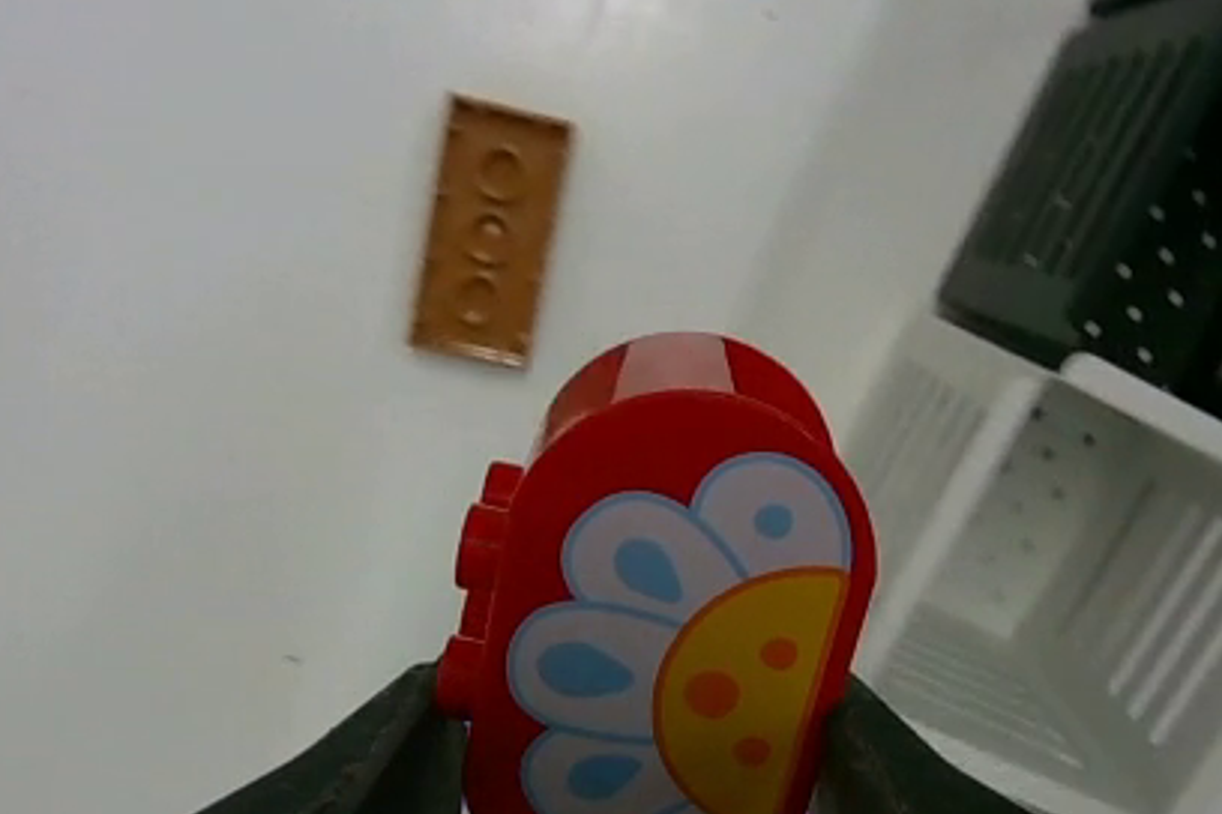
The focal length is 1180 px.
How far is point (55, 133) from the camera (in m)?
0.294
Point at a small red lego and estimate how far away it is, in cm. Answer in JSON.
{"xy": [666, 579], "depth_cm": 12.7}
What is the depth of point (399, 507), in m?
0.327
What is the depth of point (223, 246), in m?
0.304
